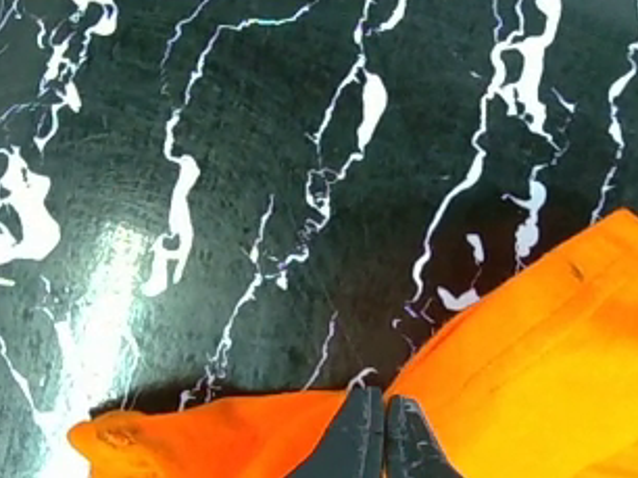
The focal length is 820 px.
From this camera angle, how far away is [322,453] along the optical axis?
0.355ft

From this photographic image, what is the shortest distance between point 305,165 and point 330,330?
2.41 inches

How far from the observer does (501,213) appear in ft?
0.990

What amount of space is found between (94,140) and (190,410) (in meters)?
0.102

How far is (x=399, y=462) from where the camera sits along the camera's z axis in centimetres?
10.6

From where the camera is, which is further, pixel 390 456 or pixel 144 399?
pixel 144 399

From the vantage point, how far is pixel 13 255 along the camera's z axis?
30.2cm

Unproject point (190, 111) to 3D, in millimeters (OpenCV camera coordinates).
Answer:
(-45, -45, 300)

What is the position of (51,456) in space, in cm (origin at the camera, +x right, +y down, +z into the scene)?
(-9.9, 8.1, 30.5)

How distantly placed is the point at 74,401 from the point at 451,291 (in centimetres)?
14.5

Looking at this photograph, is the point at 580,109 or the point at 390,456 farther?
the point at 580,109

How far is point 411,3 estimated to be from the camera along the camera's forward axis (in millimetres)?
299

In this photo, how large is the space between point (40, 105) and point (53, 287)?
64 mm

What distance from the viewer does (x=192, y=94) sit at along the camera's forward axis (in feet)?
0.983

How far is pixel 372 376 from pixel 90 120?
0.137 m

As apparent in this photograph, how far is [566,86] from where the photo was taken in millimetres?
300

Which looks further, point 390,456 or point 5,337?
point 5,337

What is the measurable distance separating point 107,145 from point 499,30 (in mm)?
147

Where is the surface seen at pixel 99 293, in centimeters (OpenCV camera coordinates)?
(-7.9, 2.0, 30.2)

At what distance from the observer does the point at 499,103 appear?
300 mm

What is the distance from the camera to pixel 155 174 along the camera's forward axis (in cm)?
30.1
